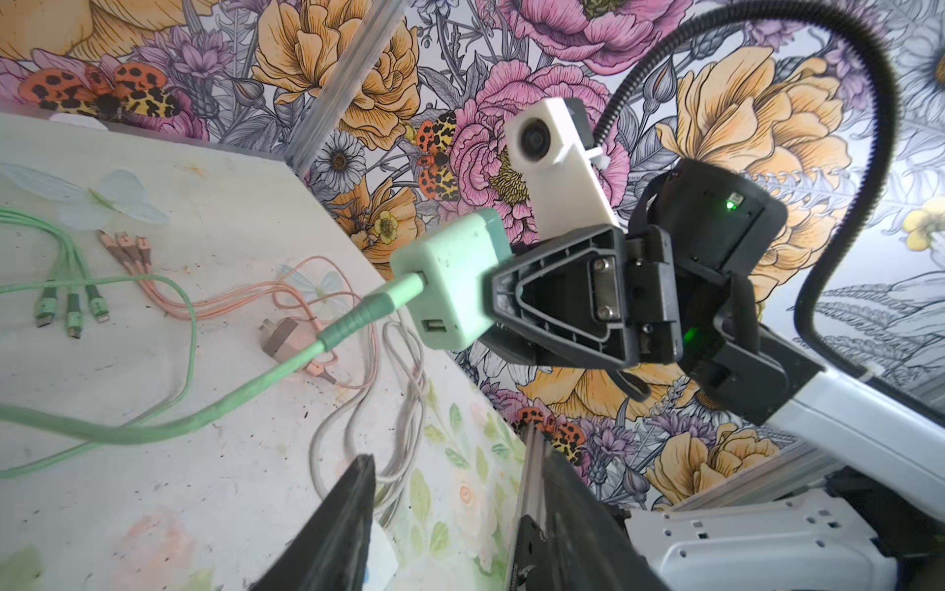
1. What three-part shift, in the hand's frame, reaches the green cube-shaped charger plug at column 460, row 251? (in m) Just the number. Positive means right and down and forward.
[-0.001, -0.044, +0.051]
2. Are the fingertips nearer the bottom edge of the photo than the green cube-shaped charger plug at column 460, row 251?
yes
